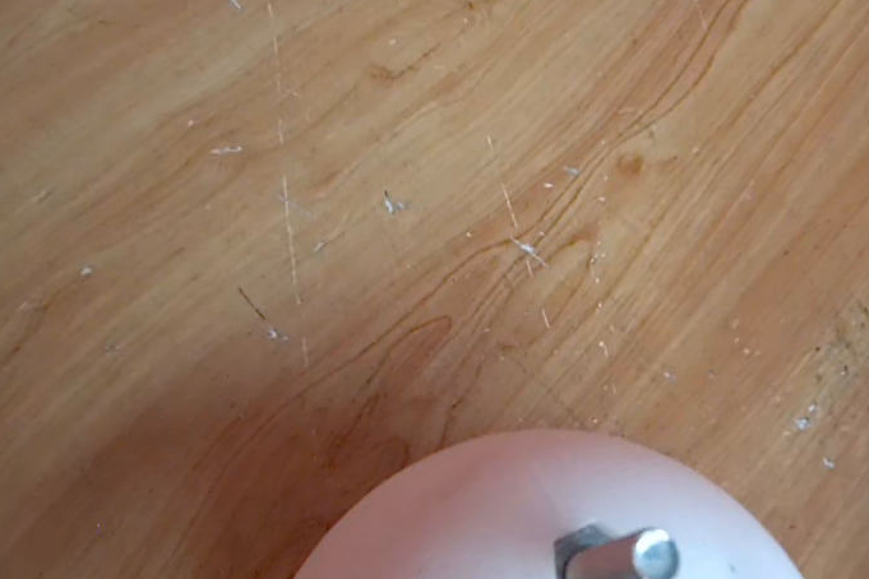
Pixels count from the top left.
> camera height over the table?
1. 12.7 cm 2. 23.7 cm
2
